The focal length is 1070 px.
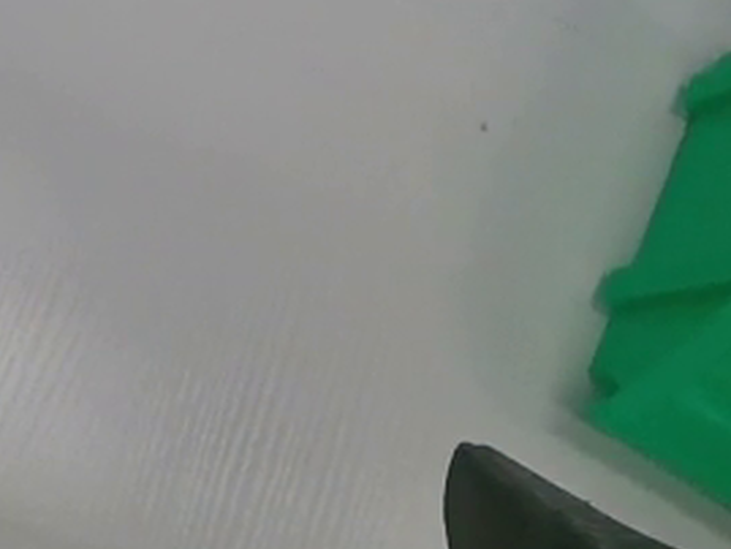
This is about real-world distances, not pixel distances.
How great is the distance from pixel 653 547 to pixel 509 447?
0.281 m

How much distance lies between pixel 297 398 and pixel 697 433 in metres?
0.130

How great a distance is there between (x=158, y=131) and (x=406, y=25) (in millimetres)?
101

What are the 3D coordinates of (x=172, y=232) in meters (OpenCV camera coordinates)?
(-0.062, -0.014, 0.337)

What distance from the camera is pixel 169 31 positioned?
345 millimetres

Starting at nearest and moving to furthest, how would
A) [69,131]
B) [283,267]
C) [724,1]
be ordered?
[69,131], [283,267], [724,1]

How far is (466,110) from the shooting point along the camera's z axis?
0.393 meters

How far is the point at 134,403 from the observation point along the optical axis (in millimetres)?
324

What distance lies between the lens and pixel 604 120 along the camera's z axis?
421 millimetres

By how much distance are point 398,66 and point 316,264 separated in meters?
0.078

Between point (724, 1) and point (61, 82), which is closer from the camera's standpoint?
point (61, 82)

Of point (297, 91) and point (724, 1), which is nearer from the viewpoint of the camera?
point (297, 91)

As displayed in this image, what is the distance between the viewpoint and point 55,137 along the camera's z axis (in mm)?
323

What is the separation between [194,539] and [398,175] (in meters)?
0.142

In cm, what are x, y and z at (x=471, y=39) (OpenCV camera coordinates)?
(3.6, -8.4, 39.9)

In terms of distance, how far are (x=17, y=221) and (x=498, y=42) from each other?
7.42 inches

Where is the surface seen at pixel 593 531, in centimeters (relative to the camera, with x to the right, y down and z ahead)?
(2.2, 2.5, 10.8)

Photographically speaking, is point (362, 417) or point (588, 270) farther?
point (588, 270)

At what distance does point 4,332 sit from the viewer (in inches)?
12.12

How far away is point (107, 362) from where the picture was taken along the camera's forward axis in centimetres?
32.1

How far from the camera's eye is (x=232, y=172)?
0.349m

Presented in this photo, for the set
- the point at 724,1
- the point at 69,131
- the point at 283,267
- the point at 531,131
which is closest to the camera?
the point at 69,131

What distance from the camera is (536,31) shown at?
413mm
